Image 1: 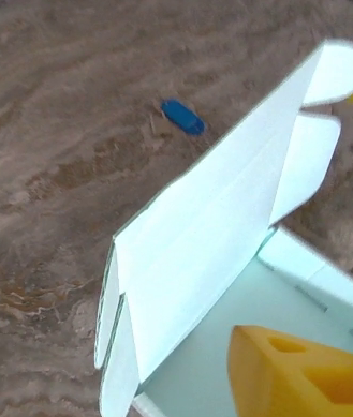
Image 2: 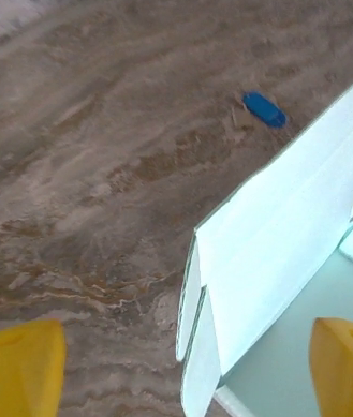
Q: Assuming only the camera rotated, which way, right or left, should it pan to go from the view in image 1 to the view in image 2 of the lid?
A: Left.
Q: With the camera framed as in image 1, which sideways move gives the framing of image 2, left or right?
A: Left.
